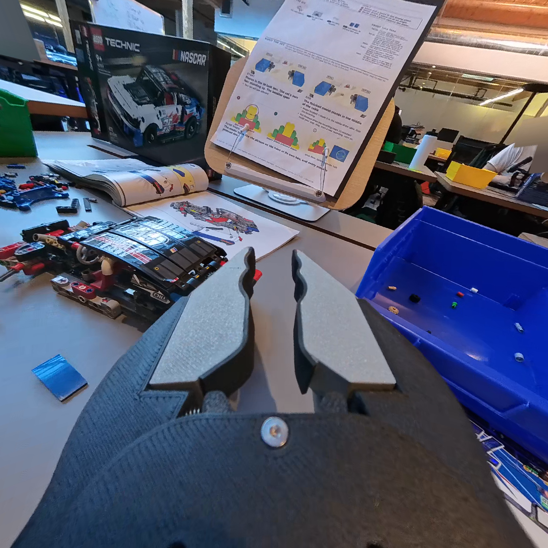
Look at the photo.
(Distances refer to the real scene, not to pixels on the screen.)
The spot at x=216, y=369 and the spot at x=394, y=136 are 85.0 in apart.
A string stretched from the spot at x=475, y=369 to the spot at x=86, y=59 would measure 39.6 in.
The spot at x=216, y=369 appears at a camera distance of 2.6 in.
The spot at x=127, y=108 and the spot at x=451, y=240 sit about 32.5 in from each other.
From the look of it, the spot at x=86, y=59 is 23.8 in from the camera.
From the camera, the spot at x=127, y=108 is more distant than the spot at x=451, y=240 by 8.9 in.
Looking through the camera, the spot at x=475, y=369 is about 7.1 in away.
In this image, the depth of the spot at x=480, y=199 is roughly 50.5 in.
